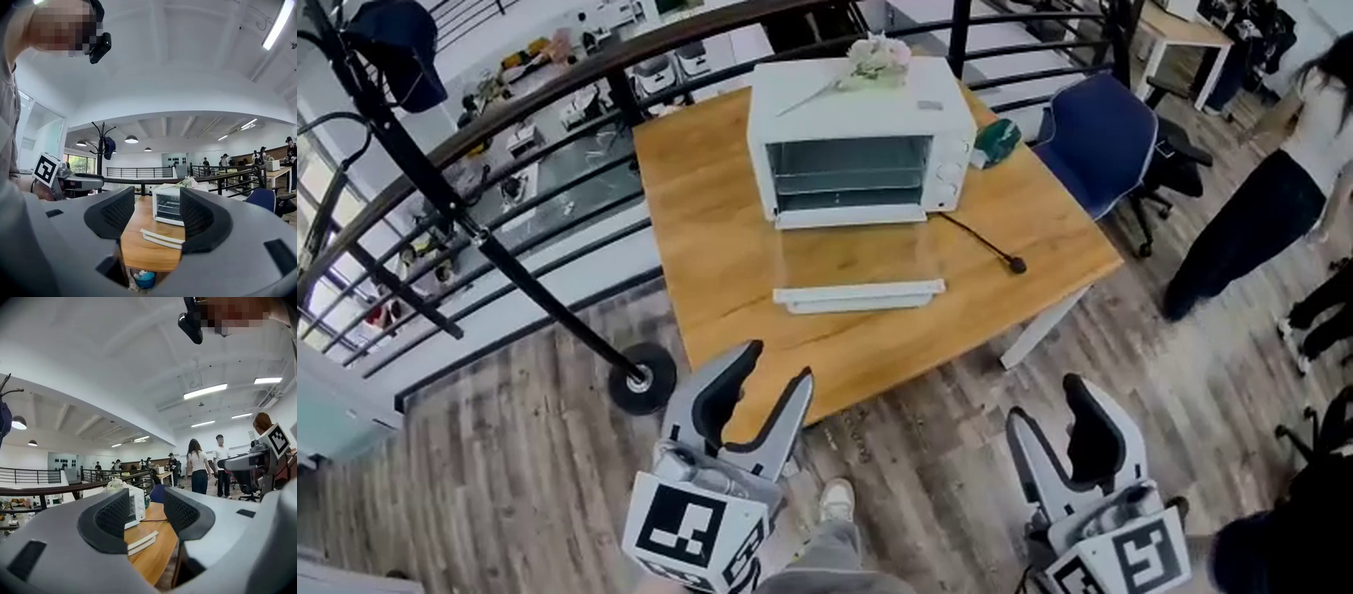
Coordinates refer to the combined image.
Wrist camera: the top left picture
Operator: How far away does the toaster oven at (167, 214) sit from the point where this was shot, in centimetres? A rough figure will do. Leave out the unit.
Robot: 62
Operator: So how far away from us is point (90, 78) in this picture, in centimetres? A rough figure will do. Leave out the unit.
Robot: 195
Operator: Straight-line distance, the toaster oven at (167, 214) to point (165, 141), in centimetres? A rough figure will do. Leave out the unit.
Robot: 616
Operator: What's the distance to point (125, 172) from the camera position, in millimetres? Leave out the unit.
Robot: 7088
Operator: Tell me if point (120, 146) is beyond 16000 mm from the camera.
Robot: no
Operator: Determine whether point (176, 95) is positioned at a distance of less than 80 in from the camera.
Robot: yes
